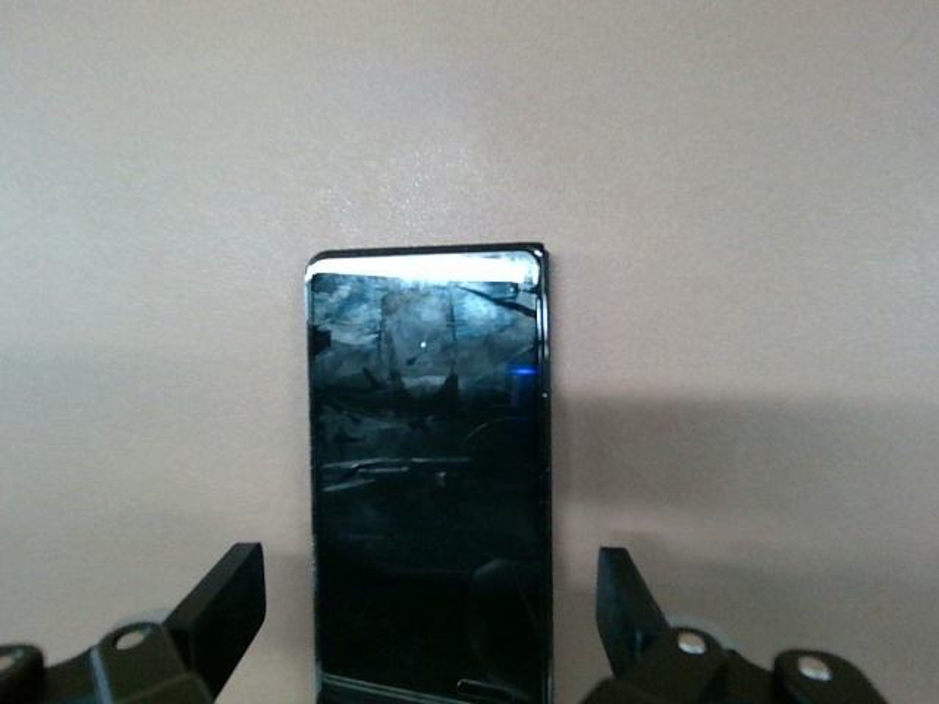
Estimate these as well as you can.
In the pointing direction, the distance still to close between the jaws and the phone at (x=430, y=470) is 0.8 centimetres.
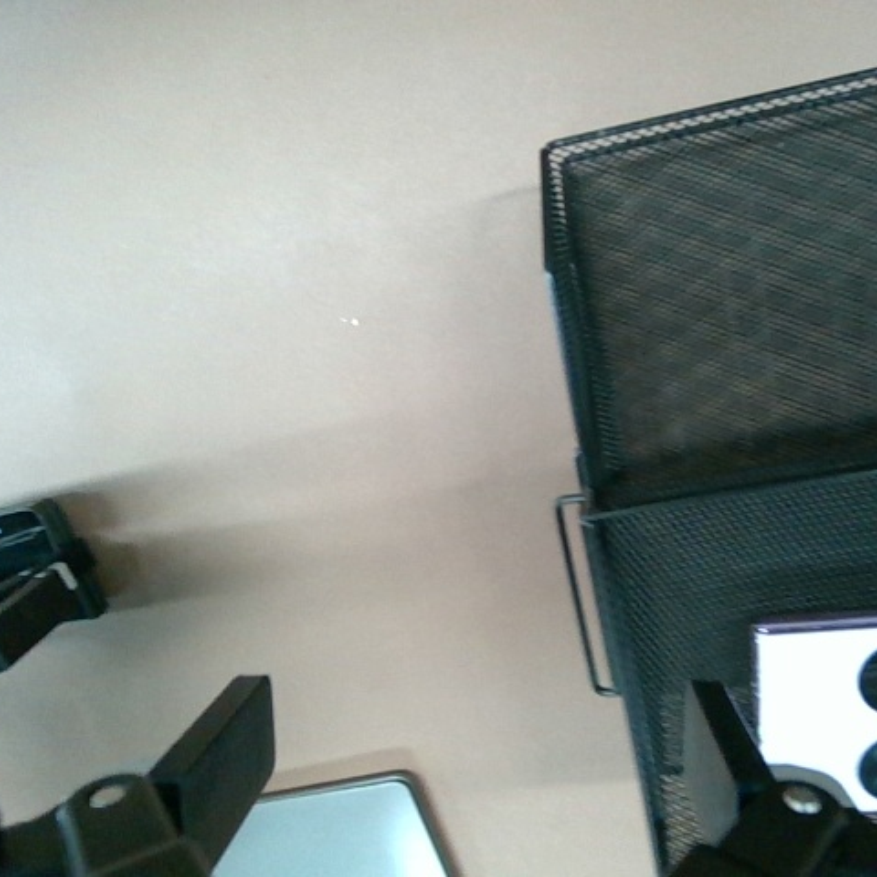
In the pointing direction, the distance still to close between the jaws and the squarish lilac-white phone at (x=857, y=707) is 10.2 centimetres.
